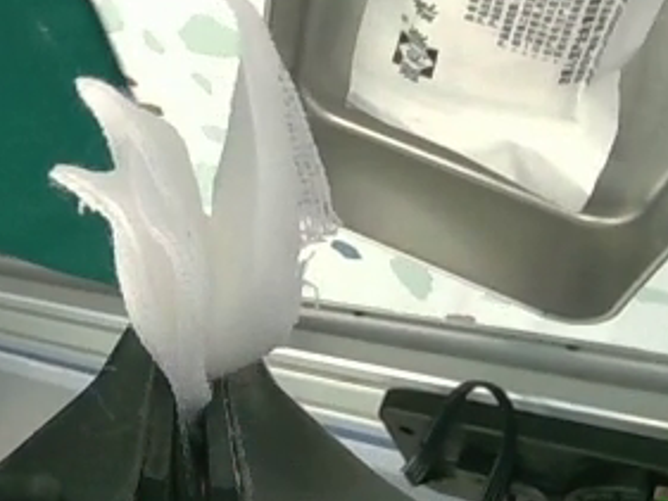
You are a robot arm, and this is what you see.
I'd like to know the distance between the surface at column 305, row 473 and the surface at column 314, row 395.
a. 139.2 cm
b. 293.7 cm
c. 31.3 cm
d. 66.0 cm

c. 31.3 cm

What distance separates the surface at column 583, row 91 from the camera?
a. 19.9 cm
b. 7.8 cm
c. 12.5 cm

a. 19.9 cm

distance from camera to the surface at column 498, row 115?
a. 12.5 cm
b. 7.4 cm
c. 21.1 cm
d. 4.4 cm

c. 21.1 cm

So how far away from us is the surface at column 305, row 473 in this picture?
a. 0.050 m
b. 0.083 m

b. 0.083 m

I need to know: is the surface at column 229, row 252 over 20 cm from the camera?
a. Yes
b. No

b. No

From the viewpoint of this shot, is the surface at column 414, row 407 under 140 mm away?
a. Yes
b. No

b. No

